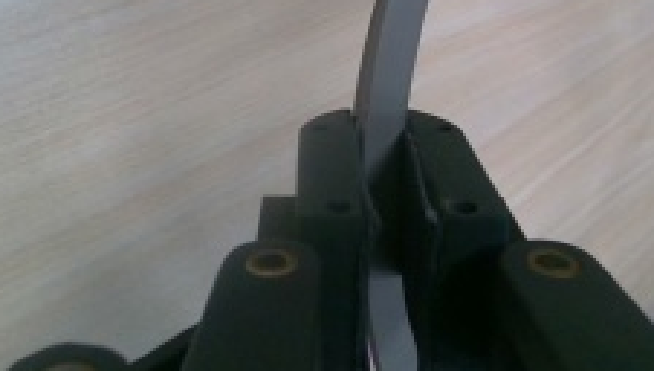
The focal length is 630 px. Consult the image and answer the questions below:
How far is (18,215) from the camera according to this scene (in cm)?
14.2

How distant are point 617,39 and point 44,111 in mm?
222

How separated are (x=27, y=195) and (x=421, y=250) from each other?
99mm

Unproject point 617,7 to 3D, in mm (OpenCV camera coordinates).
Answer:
(120, -74, 255)

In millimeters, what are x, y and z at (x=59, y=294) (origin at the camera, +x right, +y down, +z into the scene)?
(-63, 25, 148)

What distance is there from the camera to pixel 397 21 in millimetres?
99

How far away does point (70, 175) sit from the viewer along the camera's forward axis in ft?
0.48

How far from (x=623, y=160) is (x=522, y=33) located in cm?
7.9

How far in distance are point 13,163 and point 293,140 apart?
73mm

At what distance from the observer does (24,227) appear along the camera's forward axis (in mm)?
143

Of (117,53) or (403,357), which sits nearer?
(403,357)

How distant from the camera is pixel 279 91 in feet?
0.57

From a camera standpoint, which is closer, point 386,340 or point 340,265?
point 340,265

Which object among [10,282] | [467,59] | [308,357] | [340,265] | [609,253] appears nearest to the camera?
[308,357]

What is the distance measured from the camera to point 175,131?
0.523ft

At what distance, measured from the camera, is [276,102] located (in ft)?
0.57

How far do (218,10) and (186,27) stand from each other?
0.40 inches

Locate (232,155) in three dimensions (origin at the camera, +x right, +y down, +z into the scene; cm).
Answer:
(-2.5, -0.8, 16.9)

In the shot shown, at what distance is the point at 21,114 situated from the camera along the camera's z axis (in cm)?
14.0

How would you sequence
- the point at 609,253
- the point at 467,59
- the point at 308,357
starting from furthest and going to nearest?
the point at 609,253, the point at 467,59, the point at 308,357

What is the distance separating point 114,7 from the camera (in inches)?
5.84

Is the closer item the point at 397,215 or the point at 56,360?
the point at 56,360
